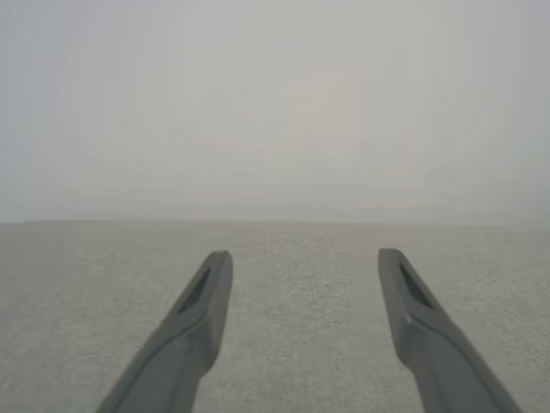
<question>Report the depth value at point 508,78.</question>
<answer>about 52.8 cm</answer>
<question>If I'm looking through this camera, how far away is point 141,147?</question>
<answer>about 54.5 cm</answer>
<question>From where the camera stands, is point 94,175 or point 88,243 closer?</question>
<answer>point 88,243</answer>
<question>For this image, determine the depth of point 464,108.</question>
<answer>about 54.8 cm</answer>
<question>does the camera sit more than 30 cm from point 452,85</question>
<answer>yes</answer>
